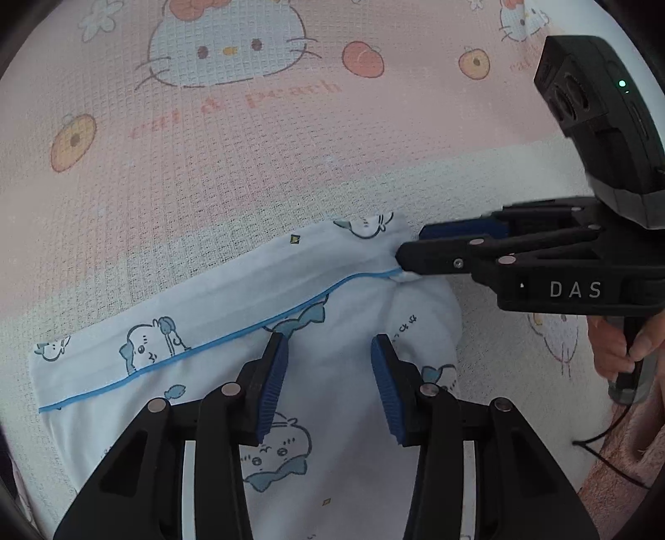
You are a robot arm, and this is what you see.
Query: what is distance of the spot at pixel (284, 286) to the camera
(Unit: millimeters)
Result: Roughly 125 millimeters.
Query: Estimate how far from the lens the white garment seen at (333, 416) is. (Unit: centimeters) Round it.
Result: Estimated at 11 centimeters.
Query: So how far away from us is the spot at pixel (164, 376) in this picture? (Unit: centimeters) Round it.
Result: Around 10 centimeters.
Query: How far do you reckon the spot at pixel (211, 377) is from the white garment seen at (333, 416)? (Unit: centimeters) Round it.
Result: 6 centimeters or so.
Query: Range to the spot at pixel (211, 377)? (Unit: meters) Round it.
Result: It's 0.10 meters away.
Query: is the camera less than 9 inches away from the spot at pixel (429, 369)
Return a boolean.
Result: True
